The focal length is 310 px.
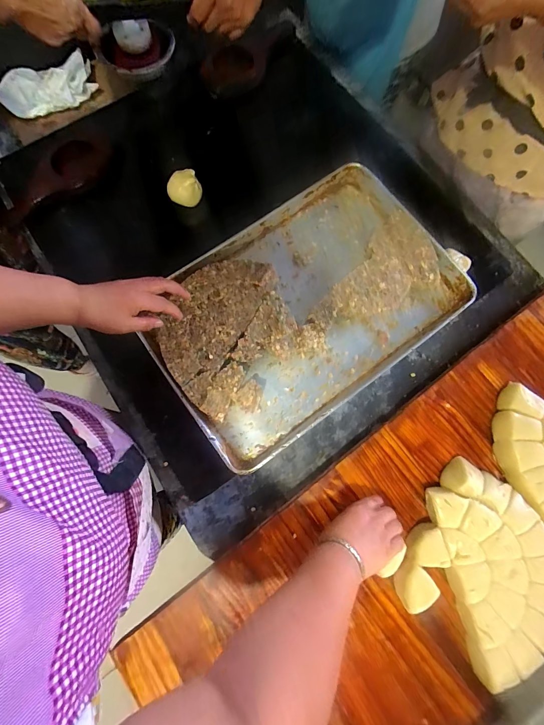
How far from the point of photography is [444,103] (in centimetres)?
67.3

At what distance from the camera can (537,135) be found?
1.807 feet

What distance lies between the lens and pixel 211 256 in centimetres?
63.8

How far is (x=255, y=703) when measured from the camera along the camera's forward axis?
22.8 centimetres

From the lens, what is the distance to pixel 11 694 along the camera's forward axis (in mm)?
150

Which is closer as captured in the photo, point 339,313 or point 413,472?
point 413,472

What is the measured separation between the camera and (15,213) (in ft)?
2.171

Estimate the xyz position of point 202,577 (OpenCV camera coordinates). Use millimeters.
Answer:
(-116, 356, 508)

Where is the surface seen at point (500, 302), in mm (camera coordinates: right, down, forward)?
(512, -135, 688)

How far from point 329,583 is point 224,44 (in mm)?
1161

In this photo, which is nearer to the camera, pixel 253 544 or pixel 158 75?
pixel 253 544

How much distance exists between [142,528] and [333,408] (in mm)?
361

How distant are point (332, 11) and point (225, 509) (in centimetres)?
122.4

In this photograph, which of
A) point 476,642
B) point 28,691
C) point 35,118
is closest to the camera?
point 28,691

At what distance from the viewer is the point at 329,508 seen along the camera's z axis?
1.742 ft

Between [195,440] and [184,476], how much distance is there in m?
0.069

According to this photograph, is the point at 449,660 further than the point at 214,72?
No

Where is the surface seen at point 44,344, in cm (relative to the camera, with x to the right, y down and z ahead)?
(-73.1, -5.9, 98.7)

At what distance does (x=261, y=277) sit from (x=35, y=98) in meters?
0.745

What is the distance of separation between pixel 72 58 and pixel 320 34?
2.145 feet

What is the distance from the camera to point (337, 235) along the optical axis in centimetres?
68.8

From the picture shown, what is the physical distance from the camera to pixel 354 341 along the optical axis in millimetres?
636

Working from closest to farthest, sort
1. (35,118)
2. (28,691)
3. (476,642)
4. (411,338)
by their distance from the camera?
(28,691) → (476,642) → (411,338) → (35,118)
